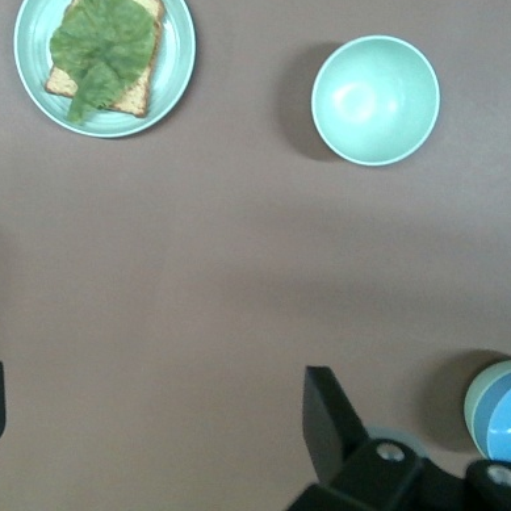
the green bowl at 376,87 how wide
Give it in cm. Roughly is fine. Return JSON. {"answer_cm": 13}
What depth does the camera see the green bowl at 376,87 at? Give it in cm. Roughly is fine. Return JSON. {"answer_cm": 57}
